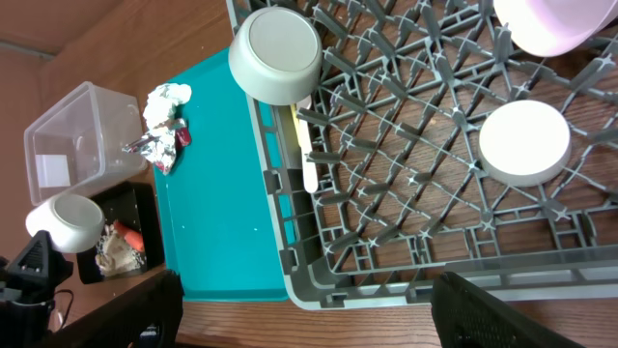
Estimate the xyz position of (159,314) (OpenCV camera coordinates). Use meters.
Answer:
(-0.038, 0.037, 0.081)

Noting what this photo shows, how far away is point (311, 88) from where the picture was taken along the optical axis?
38.5 cm

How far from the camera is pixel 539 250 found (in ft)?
1.033

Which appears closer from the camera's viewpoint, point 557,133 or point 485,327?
point 485,327

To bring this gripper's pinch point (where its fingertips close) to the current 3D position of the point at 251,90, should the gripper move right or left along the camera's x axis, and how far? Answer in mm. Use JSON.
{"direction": "left", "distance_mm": 64}

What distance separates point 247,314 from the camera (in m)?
0.516

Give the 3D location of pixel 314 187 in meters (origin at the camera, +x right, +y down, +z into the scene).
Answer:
(0.010, 0.019, 0.408)

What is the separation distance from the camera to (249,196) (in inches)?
20.15

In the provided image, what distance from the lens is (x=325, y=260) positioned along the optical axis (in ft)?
1.392

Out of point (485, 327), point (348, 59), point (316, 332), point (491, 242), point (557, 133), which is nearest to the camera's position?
point (485, 327)

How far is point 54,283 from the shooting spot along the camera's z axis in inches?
20.87

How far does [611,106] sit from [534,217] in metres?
0.122

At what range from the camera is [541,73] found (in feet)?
1.013

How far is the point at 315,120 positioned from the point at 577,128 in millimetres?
272

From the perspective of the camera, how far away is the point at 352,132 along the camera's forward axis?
41.7cm

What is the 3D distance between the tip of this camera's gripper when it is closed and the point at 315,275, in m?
0.314

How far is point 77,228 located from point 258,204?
0.336 m

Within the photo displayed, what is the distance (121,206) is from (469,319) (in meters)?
0.774

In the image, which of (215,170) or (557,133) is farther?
(215,170)

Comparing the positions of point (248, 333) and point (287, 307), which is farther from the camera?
point (248, 333)

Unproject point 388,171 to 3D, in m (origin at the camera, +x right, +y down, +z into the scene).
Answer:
(0.103, -0.001, 0.394)

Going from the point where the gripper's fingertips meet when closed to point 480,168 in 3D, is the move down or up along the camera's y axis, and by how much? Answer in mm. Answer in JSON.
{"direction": "up", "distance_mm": 39}

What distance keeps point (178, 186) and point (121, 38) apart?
15.15 inches

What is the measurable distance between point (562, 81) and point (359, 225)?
261mm

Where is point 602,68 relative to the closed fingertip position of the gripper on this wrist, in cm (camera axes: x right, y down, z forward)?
(22.0, -11.2, 13.6)

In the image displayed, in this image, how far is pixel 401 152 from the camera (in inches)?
14.90

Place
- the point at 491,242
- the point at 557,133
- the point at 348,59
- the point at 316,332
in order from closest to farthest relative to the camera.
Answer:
1. the point at 557,133
2. the point at 491,242
3. the point at 348,59
4. the point at 316,332
